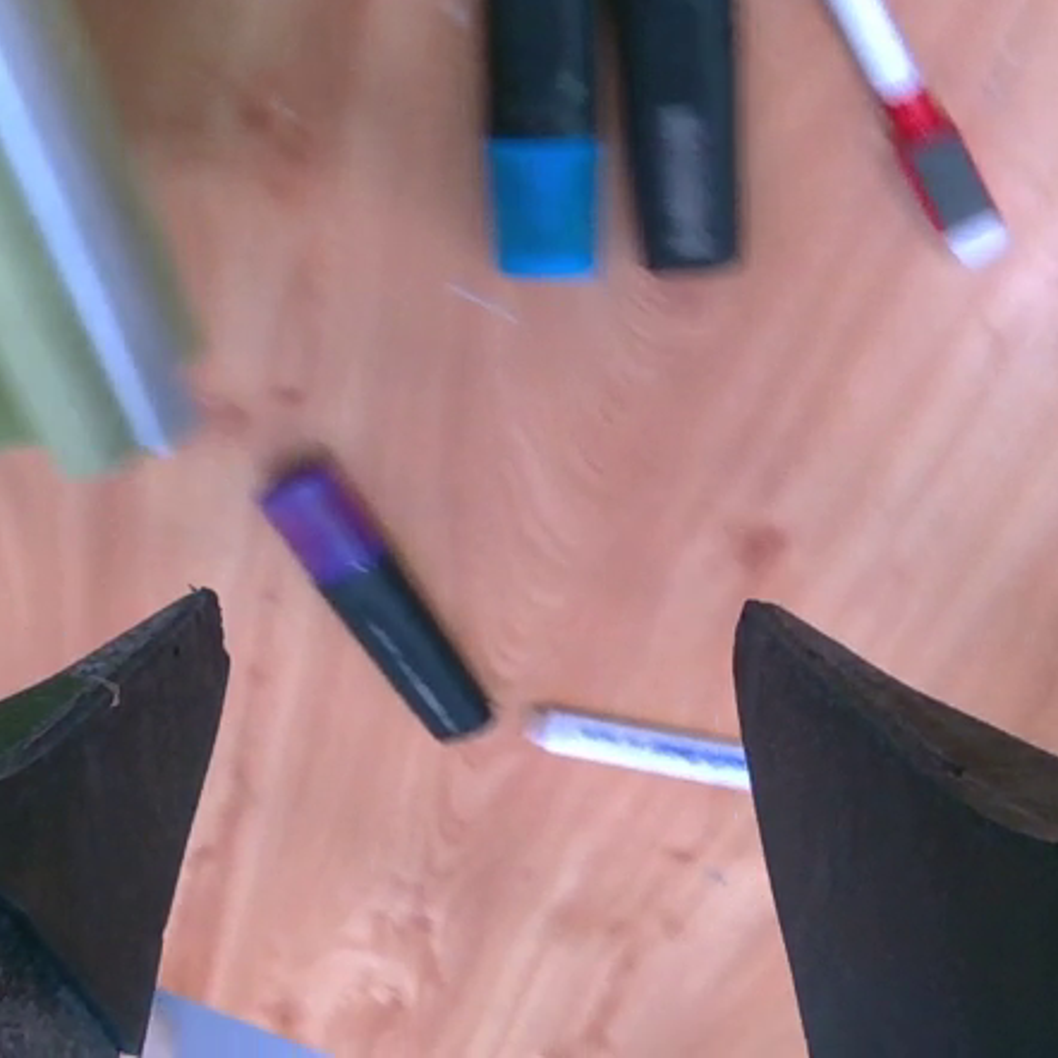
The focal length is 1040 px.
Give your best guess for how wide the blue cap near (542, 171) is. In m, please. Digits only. 0.025
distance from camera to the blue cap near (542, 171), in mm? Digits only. 236
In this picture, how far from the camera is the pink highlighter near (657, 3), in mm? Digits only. 214
